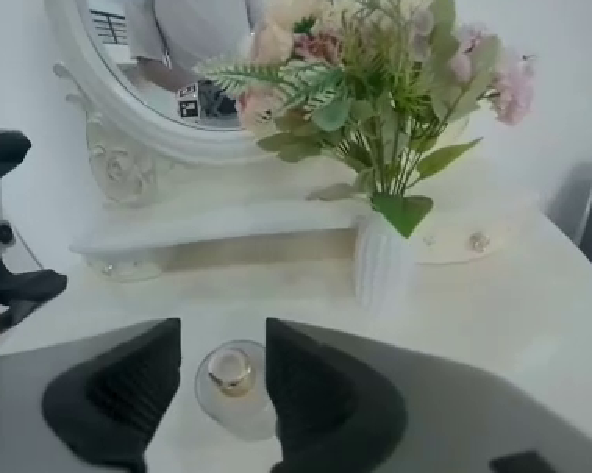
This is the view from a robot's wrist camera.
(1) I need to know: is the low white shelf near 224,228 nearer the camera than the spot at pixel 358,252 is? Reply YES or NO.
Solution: NO
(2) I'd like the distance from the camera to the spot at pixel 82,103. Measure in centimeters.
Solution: 25.4 cm
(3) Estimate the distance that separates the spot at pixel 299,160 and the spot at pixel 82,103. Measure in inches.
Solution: 15.6 in
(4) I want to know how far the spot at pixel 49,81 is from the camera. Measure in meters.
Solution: 0.227 m
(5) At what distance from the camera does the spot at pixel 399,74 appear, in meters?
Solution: 0.133 m
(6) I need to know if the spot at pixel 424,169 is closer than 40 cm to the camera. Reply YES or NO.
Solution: YES
